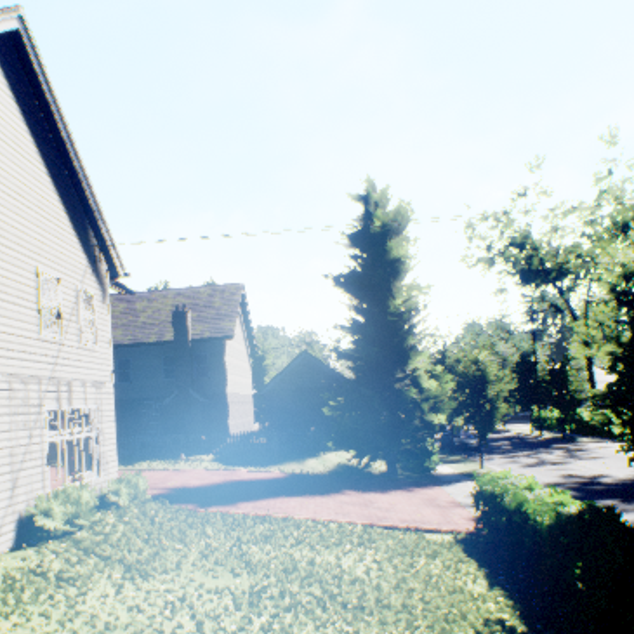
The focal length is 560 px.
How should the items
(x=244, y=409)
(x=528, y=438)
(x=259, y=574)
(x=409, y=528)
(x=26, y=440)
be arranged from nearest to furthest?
(x=259, y=574), (x=26, y=440), (x=409, y=528), (x=244, y=409), (x=528, y=438)

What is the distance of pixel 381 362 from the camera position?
27.2 metres

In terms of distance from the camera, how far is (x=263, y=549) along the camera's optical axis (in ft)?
39.3

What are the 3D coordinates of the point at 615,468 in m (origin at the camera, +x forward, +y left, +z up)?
(28.41, -14.51, -7.61)

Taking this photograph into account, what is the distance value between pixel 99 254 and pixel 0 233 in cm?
460

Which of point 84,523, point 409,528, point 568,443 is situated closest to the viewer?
point 84,523

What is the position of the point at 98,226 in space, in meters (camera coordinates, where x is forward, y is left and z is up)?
(15.39, 6.16, 2.47)

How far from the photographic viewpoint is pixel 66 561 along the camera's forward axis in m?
8.72

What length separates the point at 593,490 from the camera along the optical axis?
22298 mm

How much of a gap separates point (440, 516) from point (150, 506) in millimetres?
9573

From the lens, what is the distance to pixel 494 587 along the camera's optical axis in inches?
422

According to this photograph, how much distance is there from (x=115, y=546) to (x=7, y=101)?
968cm

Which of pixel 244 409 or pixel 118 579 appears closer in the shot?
pixel 118 579

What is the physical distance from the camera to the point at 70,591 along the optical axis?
7.90 m

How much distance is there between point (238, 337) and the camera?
39395 millimetres

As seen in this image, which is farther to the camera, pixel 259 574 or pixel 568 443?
pixel 568 443

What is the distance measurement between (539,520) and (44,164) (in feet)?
44.2

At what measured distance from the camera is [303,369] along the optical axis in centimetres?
3367

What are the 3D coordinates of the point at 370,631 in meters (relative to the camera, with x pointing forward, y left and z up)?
(8.00, -0.81, -4.77)

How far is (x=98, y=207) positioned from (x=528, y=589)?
45.6 ft

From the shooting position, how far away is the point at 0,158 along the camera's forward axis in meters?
11.4

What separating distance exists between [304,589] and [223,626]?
2.24m
